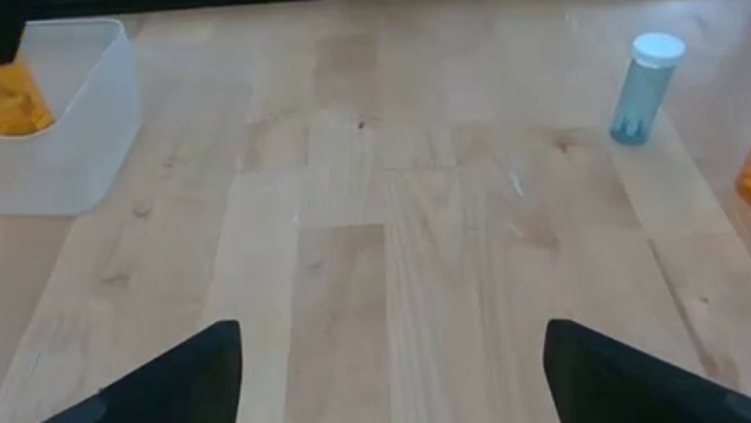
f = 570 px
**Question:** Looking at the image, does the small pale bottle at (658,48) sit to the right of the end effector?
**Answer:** yes

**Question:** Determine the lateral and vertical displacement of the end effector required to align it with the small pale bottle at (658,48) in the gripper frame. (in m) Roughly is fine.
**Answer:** 0.16 m right, 0.05 m up

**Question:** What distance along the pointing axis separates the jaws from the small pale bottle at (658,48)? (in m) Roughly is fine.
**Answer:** 0.23 m

